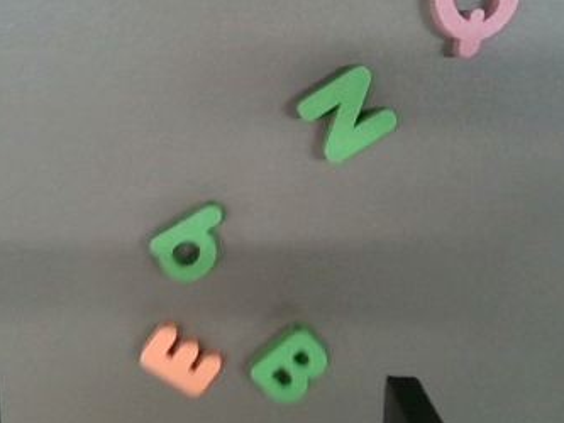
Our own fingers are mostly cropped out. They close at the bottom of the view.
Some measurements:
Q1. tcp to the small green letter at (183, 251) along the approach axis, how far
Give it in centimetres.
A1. 11.4

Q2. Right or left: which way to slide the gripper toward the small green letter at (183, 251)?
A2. left

